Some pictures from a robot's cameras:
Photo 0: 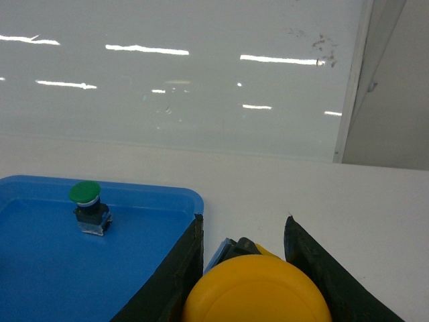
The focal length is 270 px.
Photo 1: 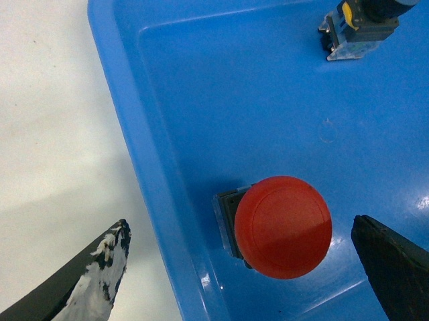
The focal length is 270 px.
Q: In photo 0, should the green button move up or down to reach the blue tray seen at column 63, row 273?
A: down
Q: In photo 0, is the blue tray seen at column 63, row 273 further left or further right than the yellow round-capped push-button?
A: left
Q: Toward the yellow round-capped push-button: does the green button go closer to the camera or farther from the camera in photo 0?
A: closer
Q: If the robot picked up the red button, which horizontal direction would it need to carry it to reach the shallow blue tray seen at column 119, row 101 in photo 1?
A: left
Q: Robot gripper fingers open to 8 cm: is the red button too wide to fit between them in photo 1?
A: no
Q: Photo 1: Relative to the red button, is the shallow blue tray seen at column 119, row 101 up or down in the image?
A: up
